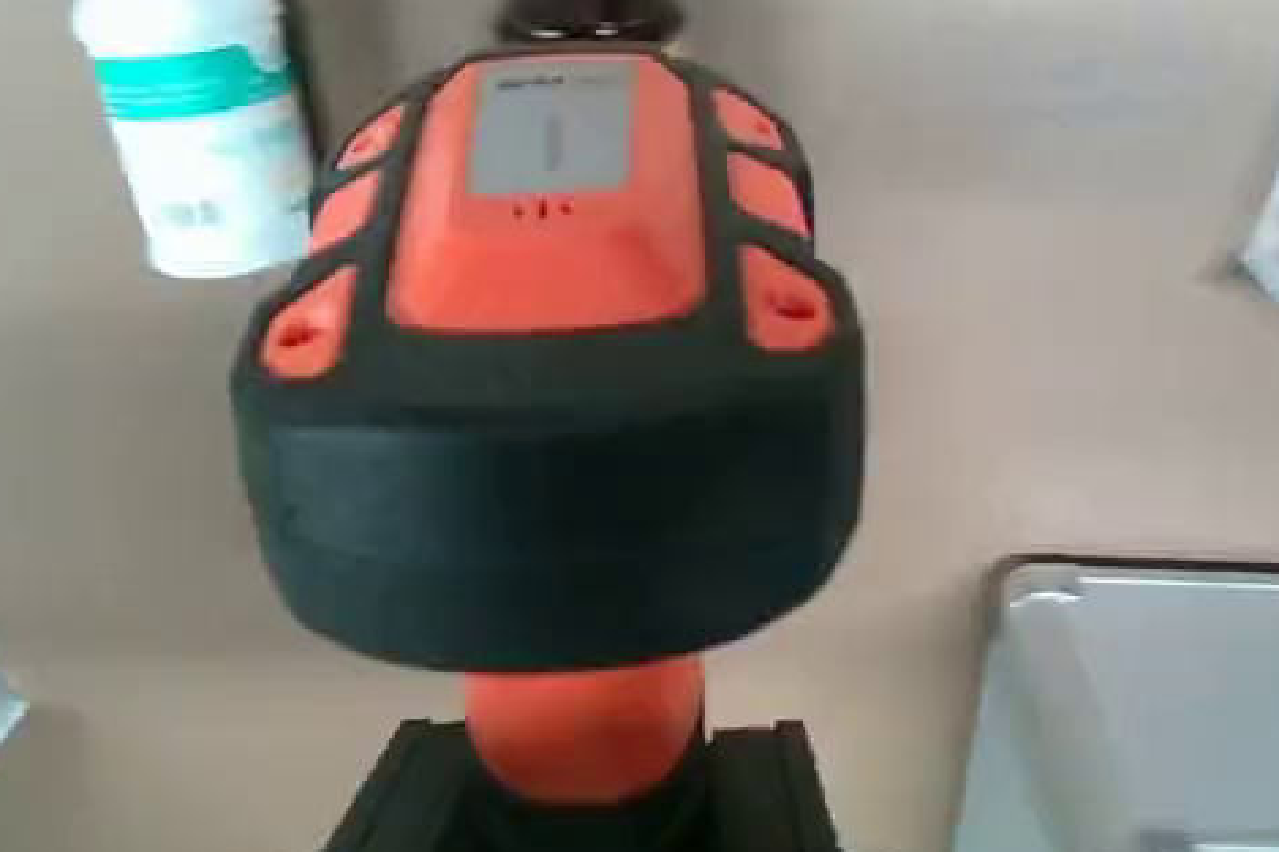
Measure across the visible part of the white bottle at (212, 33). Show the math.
Real span ≈ 4.4 cm
Edge pixels: (96, 72), (280, 12)
Span in the image = √((280 − 96)² + (72 − 12)²) = 194 px
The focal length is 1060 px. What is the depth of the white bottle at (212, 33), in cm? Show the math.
Depth = focal length × real span ÷ span in the image = 1060 × 4.4 ÷ 194 = 24.0 cm
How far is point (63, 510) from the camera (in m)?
0.358
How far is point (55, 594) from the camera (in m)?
0.379
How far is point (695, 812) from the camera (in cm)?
12.2
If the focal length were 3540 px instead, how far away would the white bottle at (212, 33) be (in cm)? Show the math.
Depth = focal length × real span ÷ span in the image = 3540 × 4.4 ÷ 194 = 80.3 cm
